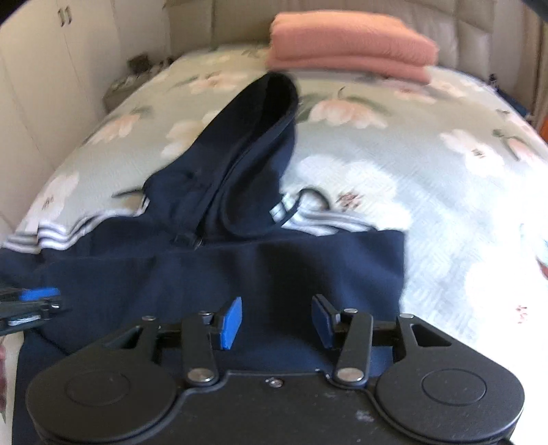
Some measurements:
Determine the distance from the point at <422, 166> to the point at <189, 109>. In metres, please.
0.572 metres.
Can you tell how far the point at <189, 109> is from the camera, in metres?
0.582 metres.
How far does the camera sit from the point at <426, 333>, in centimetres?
7.7 centimetres.
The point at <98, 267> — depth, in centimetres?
26.8 centimetres.
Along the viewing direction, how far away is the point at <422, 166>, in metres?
0.401 metres.
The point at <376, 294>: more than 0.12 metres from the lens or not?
Yes.
